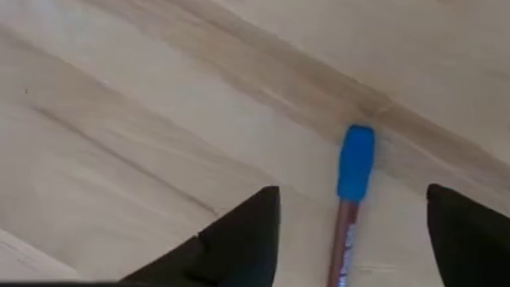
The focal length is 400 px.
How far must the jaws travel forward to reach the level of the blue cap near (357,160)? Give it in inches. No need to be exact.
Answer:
About 1 in
